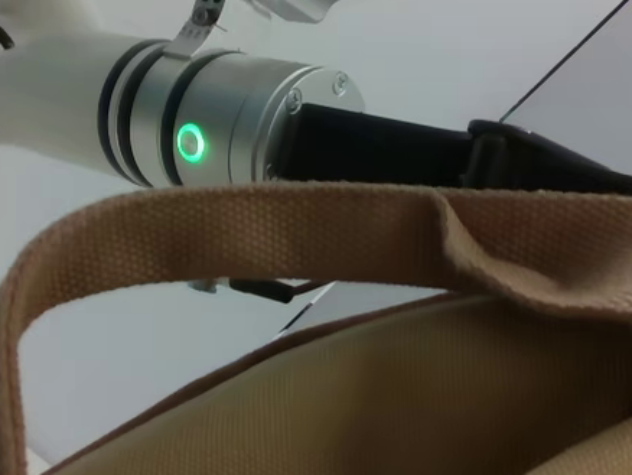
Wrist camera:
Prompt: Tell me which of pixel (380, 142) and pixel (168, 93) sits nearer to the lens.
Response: That would be pixel (380, 142).

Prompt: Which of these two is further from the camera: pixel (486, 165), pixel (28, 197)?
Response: Pixel (28, 197) is further away.

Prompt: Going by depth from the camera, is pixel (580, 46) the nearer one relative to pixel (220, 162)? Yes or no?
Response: No.

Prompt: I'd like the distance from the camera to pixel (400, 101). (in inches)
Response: It's 34 inches away.

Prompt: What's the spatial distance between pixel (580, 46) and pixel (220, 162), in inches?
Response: About 30 inches apart.

